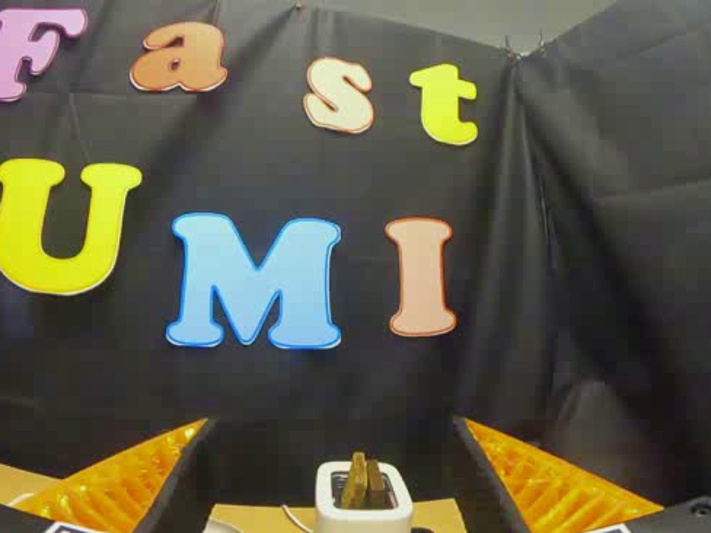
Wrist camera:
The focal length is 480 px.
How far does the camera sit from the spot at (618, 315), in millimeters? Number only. 864
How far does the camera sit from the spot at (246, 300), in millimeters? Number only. 950
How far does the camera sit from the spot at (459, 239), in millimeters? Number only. 1124
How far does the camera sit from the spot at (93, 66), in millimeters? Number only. 928
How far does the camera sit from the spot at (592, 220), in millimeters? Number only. 970
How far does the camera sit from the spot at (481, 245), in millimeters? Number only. 1132
